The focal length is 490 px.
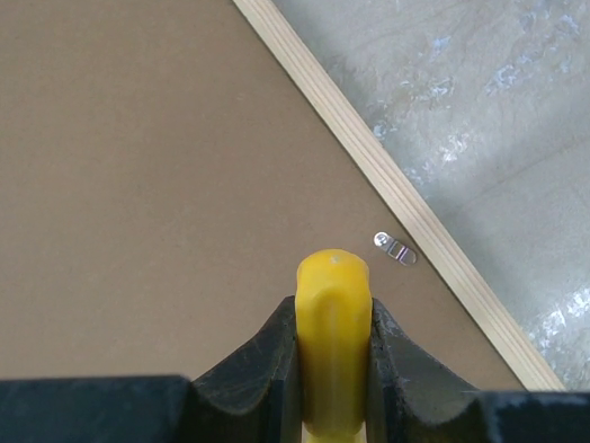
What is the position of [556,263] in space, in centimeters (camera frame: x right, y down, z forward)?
(13.1, 2.1, 23.3)

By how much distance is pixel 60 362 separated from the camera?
281mm

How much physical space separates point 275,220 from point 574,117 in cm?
15.9

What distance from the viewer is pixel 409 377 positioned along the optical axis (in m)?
0.082

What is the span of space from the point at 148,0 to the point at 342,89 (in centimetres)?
11.9

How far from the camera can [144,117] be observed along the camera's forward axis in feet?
0.889

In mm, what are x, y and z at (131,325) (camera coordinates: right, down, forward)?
(-87, 56, 272)

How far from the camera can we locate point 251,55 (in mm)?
260

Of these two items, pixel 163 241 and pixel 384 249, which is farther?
pixel 163 241

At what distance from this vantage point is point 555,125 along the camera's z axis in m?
0.233

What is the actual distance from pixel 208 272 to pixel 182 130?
0.251 ft

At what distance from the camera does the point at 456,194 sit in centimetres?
24.4

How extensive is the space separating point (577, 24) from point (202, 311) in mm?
241

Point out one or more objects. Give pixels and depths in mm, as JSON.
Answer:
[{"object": "yellow-handled screwdriver", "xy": [333, 331], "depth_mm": 103}, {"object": "metal turn clip", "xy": [395, 248], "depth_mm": 244}]

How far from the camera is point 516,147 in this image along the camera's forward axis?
23.7cm

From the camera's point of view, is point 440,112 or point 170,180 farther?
point 170,180

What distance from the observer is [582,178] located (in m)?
0.230
